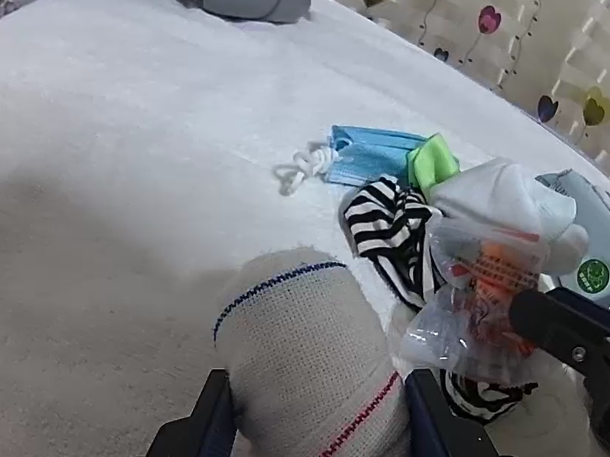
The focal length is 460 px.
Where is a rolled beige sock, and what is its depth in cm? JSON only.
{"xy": [319, 382], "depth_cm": 10.1}
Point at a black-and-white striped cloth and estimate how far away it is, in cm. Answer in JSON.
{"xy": [385, 226], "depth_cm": 21.3}
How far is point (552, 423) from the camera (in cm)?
20.2
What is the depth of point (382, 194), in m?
0.227
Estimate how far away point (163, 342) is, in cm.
14.7
